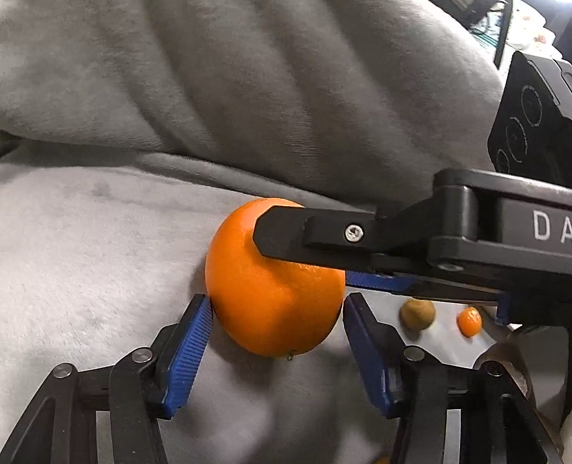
<question>Now find how far pixel (202, 268) is from pixel (105, 362). [centimeters] Don't use digits.</question>
<answer>Eight centimetres</answer>
<question>Say whether pixel (418, 124) is located less than 8 centimetres from the camera that shot this. Answer yes or no.</question>
<answer>No</answer>
<question>How much more distant than pixel (205, 398) is pixel (93, 191) (centimeters)? Don't use digits.</question>
<answer>Four centimetres</answer>
